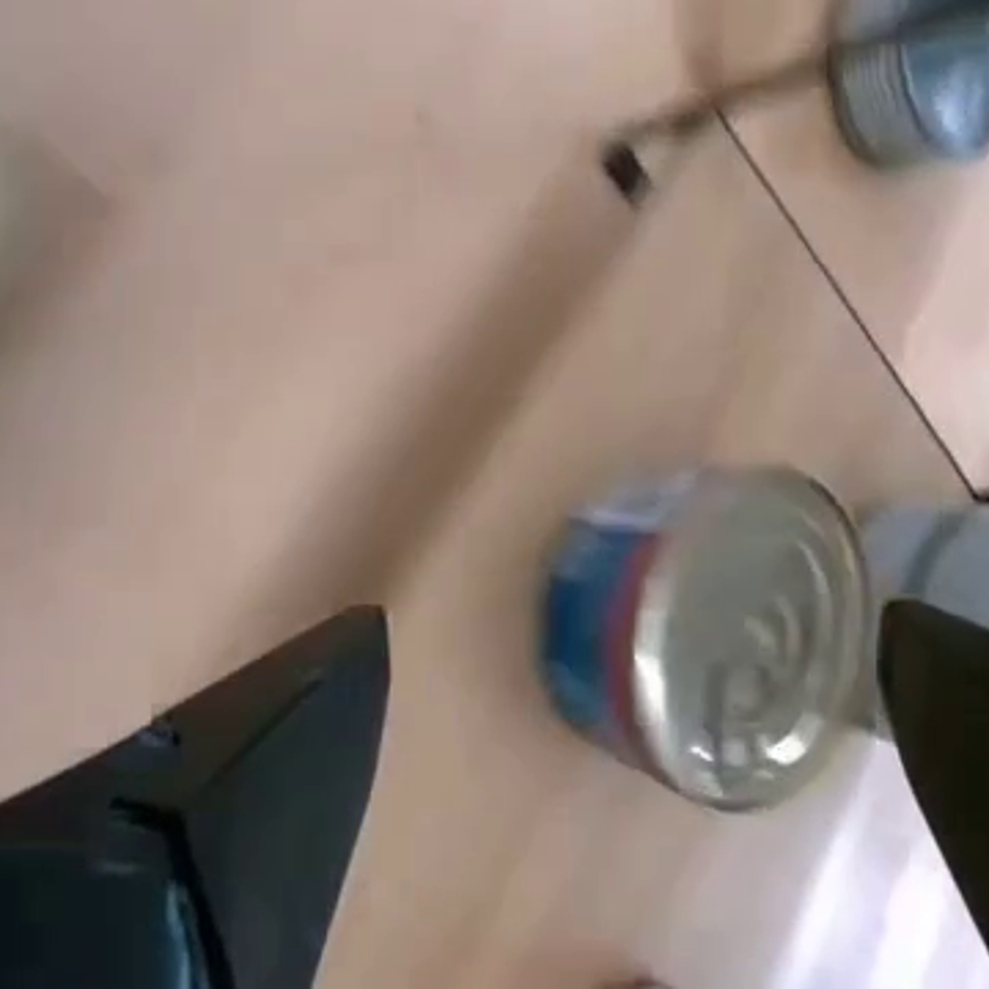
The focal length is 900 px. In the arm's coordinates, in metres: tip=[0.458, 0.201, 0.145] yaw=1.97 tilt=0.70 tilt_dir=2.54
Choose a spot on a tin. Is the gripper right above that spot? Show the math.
Tin: at (707, 600)
Spot straight below the gripper: (242, 563)
Offset right in the picture ≈ 0.088 m
Offset up in the picture ≈ -0.007 m
Picture right, in the arm's axes = (cos(yaw), sin(yaw)) = (cos(1.97), sin(1.97)) = (-0.389, 0.921)
Picture up, in the arm's axes = (-sin(yaw), cos(yaw)) = (-0.921, -0.389)
Move = offset right × picture right + offset up × picture up = 0.088 × (-0.389, 0.921) + (-0.007) × (-0.921, -0.389) = (-0.028, 0.084) m
New position = tip + move = (0.458, 0.201) + (-0.028, 0.084) = (0.430, 0.285) m
Distance to move = √((-0.028)² + 0.084²) = 0.089 m
Lined up (within 0.02 m)? 0.089 ≥ 0.02, so no
